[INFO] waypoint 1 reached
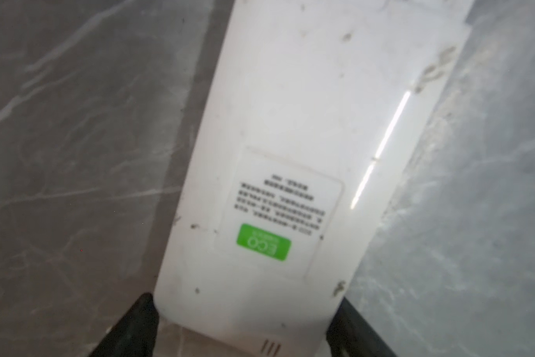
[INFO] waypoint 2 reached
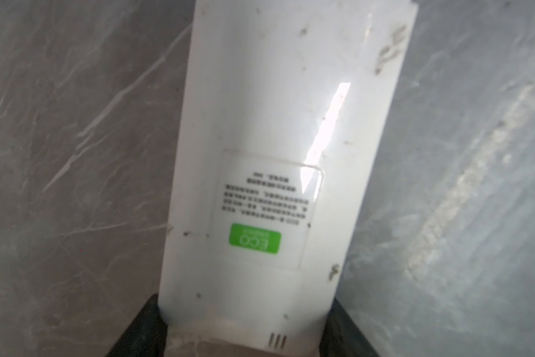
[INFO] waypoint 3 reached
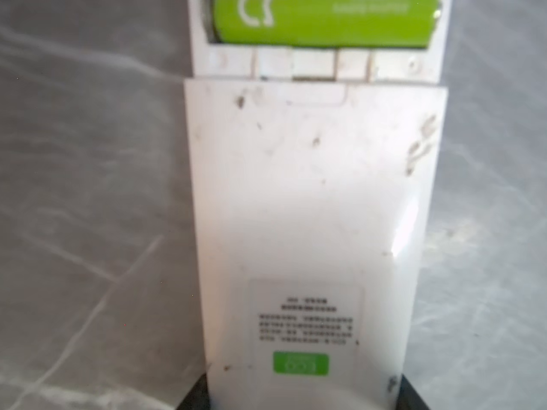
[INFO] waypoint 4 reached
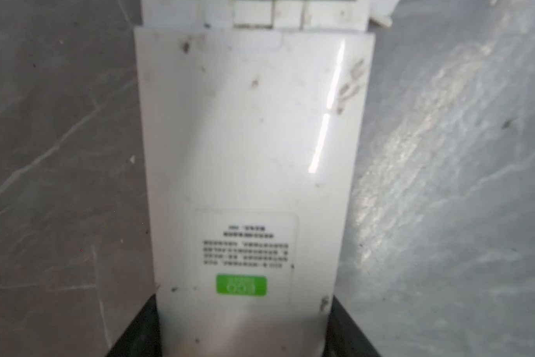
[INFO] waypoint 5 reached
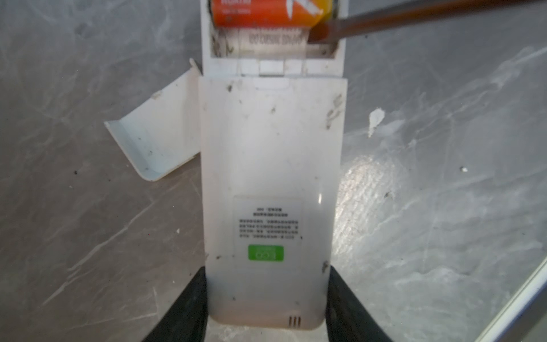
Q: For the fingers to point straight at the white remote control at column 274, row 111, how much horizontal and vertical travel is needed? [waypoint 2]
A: Approximately 9mm right and 67mm up.
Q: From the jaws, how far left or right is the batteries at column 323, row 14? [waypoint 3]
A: Best guess: 5mm right.
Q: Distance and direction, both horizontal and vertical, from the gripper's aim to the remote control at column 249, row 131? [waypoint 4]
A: 3mm right and 64mm up should do it.
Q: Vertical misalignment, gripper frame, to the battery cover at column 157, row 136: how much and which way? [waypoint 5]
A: Jog 54mm up.
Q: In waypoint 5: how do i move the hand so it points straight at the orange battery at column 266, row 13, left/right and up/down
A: Move 1mm right and 103mm up to align with the orange battery at column 266, row 13.
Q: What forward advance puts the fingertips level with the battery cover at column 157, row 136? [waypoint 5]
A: The battery cover at column 157, row 136: 43mm.
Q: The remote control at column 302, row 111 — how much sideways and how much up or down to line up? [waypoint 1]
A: Jog 17mm right and 67mm up.
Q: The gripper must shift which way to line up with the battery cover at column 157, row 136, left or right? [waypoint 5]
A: Left.
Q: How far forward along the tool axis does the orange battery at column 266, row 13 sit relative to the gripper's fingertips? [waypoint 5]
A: That'd be 21mm.
